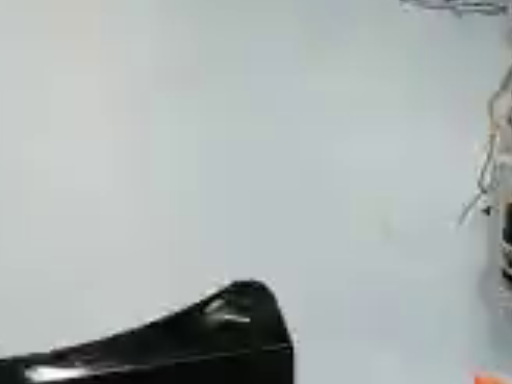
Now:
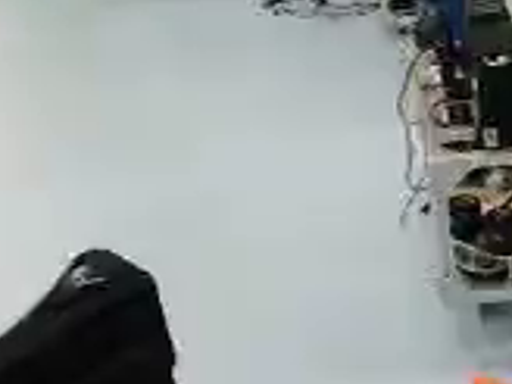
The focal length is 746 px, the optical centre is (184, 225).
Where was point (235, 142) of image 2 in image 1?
[327, 113]
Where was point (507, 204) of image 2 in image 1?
out of view
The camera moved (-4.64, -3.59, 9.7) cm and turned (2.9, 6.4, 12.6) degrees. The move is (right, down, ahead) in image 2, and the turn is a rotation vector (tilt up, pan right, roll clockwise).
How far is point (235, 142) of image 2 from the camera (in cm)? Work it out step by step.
Same point in image 1: (327, 113)
Lens distortion: small
With the camera's turn undone = (327, 113) rotated by (-2.9, -6.4, -12.6) degrees = (219, 133)
Shift in x = 219 - 235 = -16 px
Pixels from centre = 219 - 184 = 35 px
Depth = (focal length · move right - pixels from centre · move ahead) / shift = (746 · (-4.64) - 35 · 9.7) / (-16) = (-3461.44 - 339.5) / (-16) = -3800.94 / (-16) = 237.6 cm
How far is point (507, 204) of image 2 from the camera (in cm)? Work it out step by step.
Same point in image 1: out of view, so can't triangulate
Depth by eye ≈ 134.8 cm
